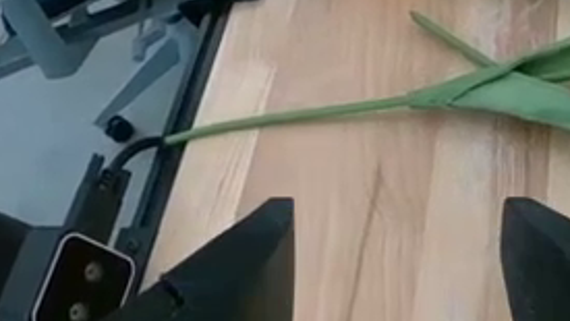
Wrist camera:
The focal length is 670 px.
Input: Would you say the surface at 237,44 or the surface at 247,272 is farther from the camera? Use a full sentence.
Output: Of the surface at 237,44 and the surface at 247,272, the more remote from the camera is the surface at 237,44.
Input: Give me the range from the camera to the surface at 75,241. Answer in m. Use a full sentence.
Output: The picture puts the surface at 75,241 at a depth of 0.296 m.
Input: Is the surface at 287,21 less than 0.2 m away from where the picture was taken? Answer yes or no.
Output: no
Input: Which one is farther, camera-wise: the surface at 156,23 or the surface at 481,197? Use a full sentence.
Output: Depth comparison of the surface at 156,23 and the surface at 481,197: the farther is the surface at 156,23.
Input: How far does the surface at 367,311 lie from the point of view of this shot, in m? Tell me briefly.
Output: The depth of the surface at 367,311 is 0.263 m.
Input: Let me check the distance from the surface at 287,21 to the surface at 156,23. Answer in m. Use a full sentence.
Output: Measured point to point, the surface at 287,21 and the surface at 156,23 are 0.843 m apart.
